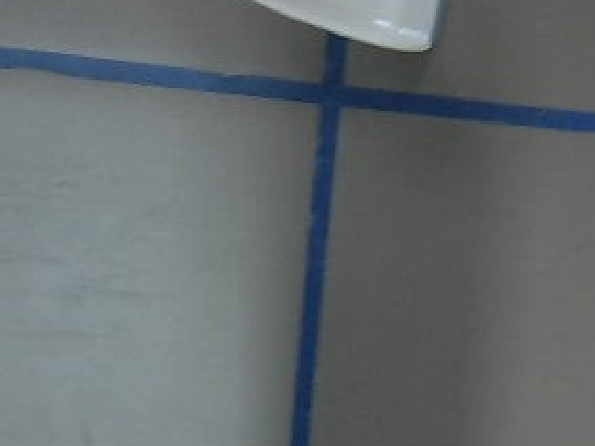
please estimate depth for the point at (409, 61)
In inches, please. roughly 17.9 inches
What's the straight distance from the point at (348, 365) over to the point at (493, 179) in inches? roughly 4.5 inches
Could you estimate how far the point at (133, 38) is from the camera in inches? roughly 17.7 inches
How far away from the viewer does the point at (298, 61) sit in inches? roughly 17.8 inches
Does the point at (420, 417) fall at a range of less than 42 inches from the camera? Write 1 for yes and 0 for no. 1
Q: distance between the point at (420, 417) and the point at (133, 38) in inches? roughly 9.0 inches
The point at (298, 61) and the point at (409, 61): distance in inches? roughly 2.0 inches
